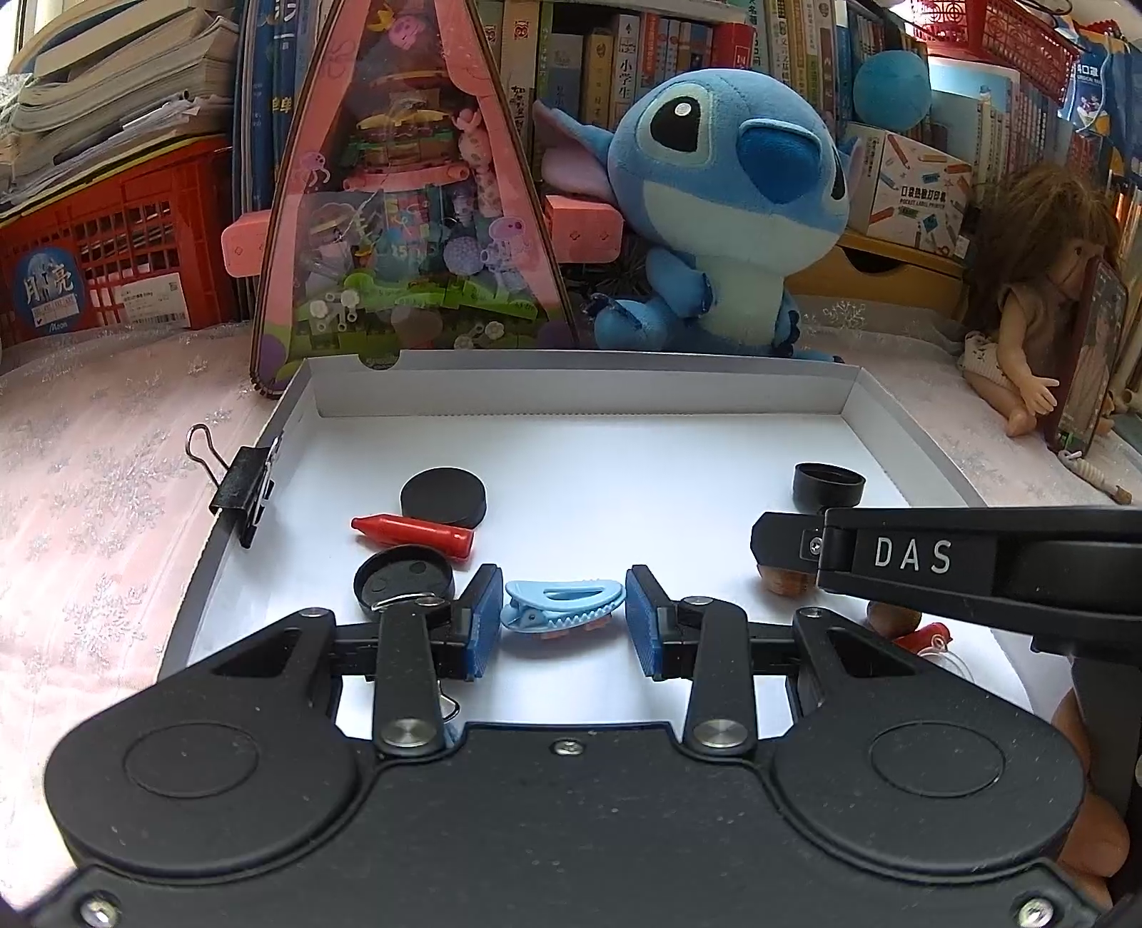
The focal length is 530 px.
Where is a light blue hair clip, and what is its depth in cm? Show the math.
Location: (561, 607)
Opposite edges: (562, 581), (563, 633)
Size in the image = √((563 - 562)² + (633 - 581)²) = 52 px
Real size ≈ 1.6 cm
Depth = focal length × real size / size in the image = 530 × 1.6 / 52 = 16.3 cm
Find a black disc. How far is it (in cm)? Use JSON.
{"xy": [443, 495], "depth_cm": 20.4}
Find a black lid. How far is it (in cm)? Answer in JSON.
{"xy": [404, 579], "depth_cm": 16.9}
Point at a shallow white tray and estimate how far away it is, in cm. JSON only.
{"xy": [572, 389], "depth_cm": 26.0}
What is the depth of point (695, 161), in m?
0.233
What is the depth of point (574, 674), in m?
0.156
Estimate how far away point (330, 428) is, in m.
0.239
